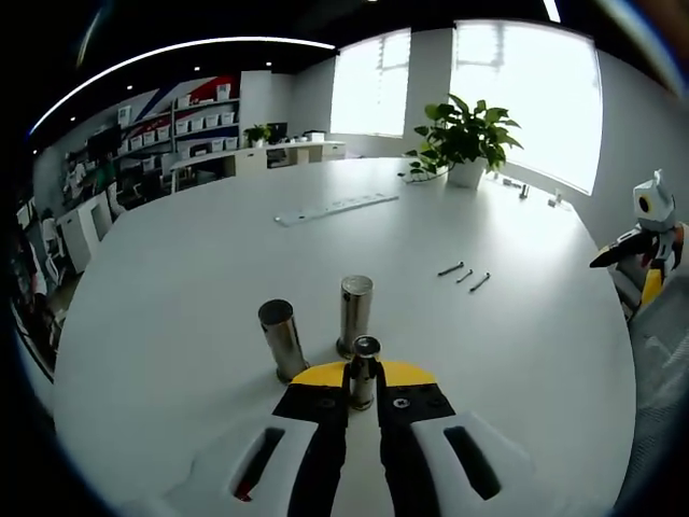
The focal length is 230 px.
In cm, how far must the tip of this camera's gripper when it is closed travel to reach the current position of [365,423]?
4.3

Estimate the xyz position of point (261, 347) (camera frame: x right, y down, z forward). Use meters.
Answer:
(-0.079, 0.068, 0.162)

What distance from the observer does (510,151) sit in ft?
5.799

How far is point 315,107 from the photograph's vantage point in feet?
12.294

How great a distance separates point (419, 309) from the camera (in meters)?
0.212

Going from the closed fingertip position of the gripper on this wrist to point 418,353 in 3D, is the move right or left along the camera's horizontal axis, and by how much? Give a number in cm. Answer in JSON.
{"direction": "right", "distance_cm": 4.3}

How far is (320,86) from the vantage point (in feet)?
11.354

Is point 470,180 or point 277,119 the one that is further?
point 277,119

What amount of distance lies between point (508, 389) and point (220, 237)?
0.413 m

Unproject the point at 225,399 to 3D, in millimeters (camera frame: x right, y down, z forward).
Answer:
(-94, 95, 118)

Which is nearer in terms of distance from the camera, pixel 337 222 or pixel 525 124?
pixel 337 222

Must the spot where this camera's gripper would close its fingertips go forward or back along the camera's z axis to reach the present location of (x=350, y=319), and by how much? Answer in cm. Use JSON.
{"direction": "forward", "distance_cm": 2.7}

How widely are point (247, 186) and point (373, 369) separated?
654 mm

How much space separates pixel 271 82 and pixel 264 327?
19.195 ft

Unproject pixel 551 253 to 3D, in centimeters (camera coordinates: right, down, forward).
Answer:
(40.0, -2.0, 34.9)

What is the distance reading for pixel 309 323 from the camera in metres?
0.189

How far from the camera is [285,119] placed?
4.405m

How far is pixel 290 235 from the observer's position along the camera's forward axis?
328mm

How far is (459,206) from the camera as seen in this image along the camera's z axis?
0.525 m

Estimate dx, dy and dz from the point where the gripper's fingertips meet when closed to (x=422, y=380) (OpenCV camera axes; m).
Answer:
(0.023, -0.009, -0.031)

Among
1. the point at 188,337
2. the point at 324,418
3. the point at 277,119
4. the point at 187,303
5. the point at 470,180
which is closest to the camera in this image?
the point at 324,418

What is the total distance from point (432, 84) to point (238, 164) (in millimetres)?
2512

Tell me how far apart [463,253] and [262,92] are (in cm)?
562.9

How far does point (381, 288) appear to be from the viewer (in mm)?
238

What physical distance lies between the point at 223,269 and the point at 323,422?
0.245 meters

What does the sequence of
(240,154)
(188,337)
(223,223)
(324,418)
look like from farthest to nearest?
(240,154), (223,223), (188,337), (324,418)
